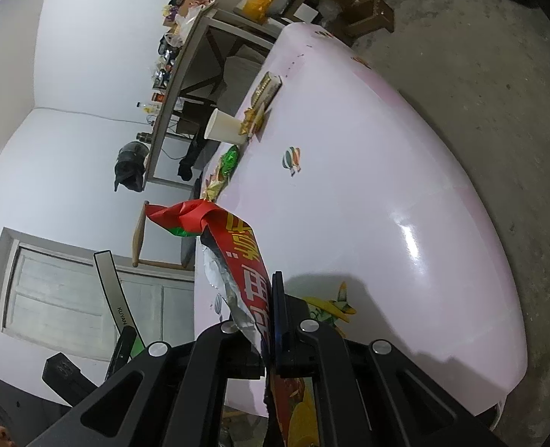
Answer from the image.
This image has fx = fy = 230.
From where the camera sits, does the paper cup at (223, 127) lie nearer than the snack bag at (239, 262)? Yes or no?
No
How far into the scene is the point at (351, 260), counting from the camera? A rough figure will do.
18 cm
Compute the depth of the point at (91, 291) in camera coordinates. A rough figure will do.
143 cm
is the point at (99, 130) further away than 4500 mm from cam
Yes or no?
No
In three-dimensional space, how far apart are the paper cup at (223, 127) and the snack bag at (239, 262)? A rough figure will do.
41 cm
